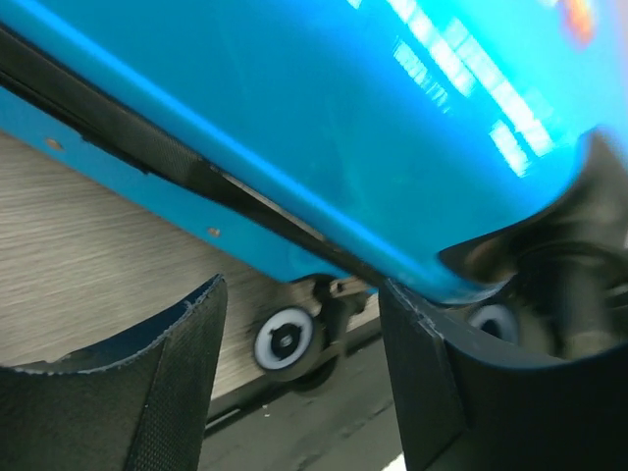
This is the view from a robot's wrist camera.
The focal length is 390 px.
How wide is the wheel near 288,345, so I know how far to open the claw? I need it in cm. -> 5.0
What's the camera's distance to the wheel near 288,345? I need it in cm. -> 26.9
